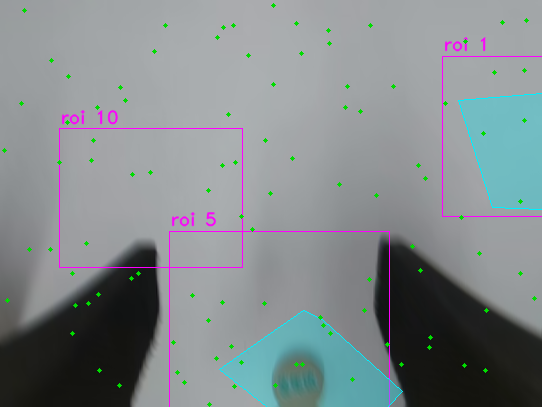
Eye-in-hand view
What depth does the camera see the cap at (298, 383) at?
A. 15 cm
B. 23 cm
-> B
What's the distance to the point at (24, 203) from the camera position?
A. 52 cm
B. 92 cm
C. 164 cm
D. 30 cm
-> D
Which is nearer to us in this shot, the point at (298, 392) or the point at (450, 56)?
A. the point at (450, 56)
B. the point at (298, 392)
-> B
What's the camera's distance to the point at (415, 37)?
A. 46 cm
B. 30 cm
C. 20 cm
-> B
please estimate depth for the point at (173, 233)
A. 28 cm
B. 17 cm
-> A
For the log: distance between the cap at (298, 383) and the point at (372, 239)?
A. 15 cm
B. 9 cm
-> B
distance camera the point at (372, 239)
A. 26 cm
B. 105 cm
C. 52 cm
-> A
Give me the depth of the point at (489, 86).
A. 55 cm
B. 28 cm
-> B
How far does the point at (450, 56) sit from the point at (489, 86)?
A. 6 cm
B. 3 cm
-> B
